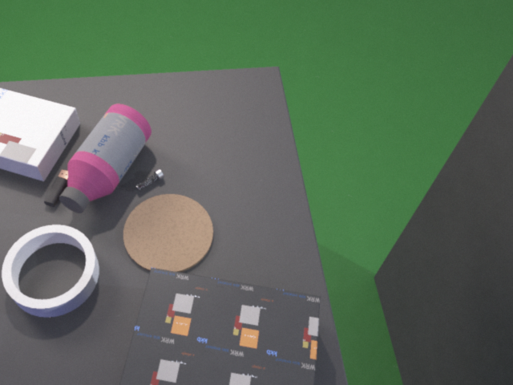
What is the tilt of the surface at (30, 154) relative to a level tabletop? 0°.
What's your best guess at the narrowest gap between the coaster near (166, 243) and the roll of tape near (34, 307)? 3.2 cm.
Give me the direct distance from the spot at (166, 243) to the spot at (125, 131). 13.5 cm.
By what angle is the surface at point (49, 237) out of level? 89°.
